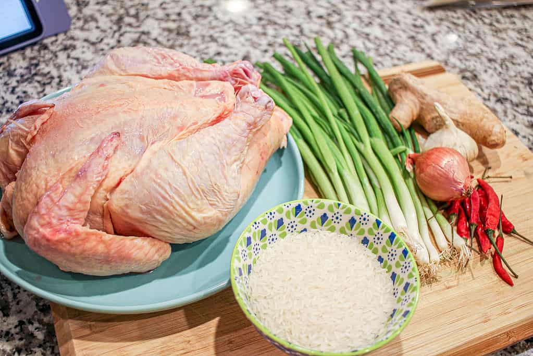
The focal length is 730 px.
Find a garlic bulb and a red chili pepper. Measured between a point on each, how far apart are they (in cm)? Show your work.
Garlic bulb: at (451, 137), depth ~ 65.4 cm
Red chili pepper: at (490, 209), depth ~ 61.7 cm
Gap across the image ~ 6.7 cm
Depth gap = 65.4 - 61.7 = 3.7 cm
Distance = sqrt(gap across the image**2 + depth gap**2) = sqrt(6.7**2 + 3.7**2) = 7.7 cm
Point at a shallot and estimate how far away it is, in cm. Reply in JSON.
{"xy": [442, 173], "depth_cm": 61.1}
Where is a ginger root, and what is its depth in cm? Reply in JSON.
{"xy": [456, 108], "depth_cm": 68.1}
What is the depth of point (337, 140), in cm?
66.5
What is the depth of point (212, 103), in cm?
57.0
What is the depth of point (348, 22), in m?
0.891
